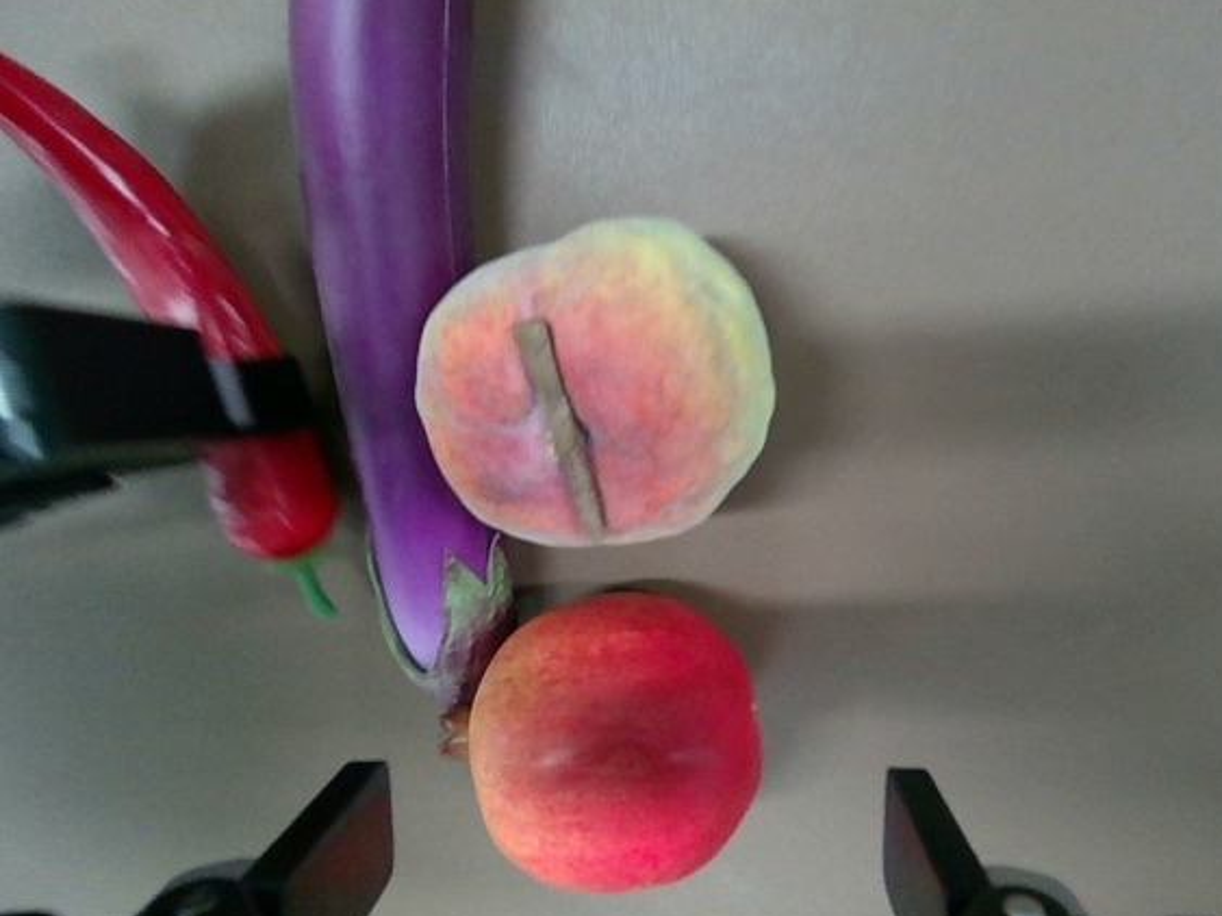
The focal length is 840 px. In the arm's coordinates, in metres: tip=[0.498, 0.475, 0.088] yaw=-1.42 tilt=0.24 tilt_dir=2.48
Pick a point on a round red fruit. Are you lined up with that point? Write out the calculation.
Round red fruit: at (617, 741)
Where the gripper would land: (687, 671)
Offset right in the image ≈ -0.013 m
Offset up in the image ≈ -0.009 m
Image right, in the arm's axes = (cos(yaw), sin(yaw)) = (cos(-1.42), sin(-1.42)) = (0.150, -0.989)
Image up, in the arm's axes = (-sin(yaw), cos(yaw)) = (0.989, 0.150)
Move = offset right * image right + offset up * image up = -0.013 * (0.150, -0.989) + (-0.009) * (0.989, 0.150) = (-0.011, 0.012) m
Target = tip + move = (0.498, 0.475) + (-0.011, 0.012) = (0.487, 0.487) m
Distance to move = sqrt((-0.011)^2 + 0.012^2) = 0.016 m
Lined up (within 0.02 m)? 0.016 < 0.02, so yes
